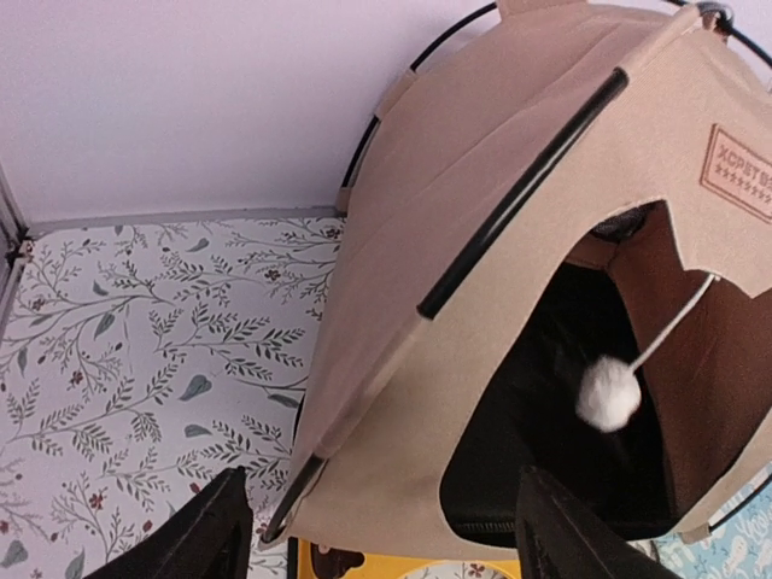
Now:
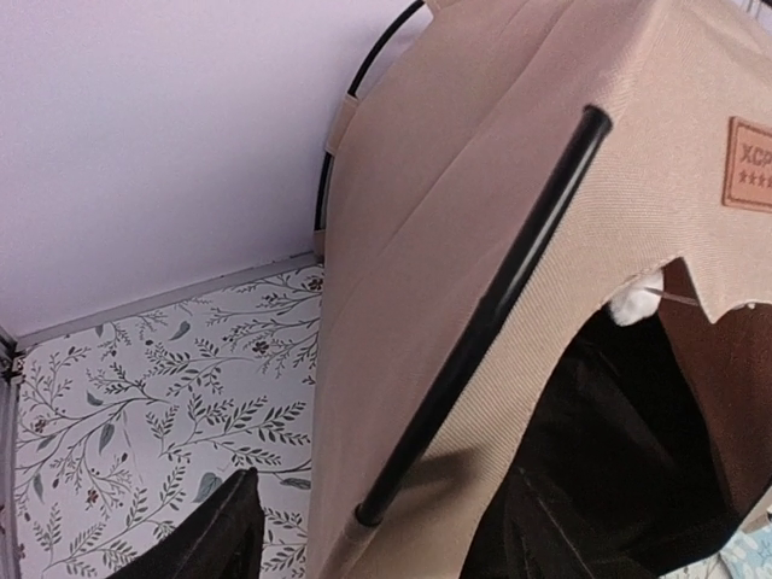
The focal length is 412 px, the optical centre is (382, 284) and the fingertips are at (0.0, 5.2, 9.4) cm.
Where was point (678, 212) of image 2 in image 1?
[667, 171]
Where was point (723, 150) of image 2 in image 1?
[705, 143]
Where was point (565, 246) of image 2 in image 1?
[575, 166]
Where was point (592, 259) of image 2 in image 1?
[595, 181]
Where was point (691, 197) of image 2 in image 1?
[677, 166]
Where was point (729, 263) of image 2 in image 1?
[701, 230]
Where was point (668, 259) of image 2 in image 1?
[656, 198]
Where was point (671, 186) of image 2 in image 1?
[663, 151]
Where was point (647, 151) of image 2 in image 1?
[649, 119]
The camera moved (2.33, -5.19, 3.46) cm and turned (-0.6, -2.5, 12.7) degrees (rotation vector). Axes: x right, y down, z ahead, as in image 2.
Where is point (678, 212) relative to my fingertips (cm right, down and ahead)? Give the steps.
In image 1: (667, 171)
Lens distortion: too large to triangulate
Depth by eye ≈ 9.5 cm
Right of the camera ≈ 8.4 cm
Down from the camera ≈ -2.0 cm
Offset = (right, down, depth) - fingertips = (8.4, -2.0, 9.5) - (0.0, 5.2, 9.4) = (8.4, -7.2, 0.1) cm
Between the fingers? no
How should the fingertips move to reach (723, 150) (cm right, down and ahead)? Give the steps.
In image 1: (705, 143)
Lens distortion: too large to triangulate
Depth by eye ≈ 9.4 cm
Right of the camera ≈ 10.8 cm
Down from the camera ≈ -4.2 cm
Offset = (right, down, depth) - fingertips = (10.8, -4.2, 9.4) - (0.0, 5.2, 9.4) = (10.8, -9.4, 0.0) cm
Between the fingers? no
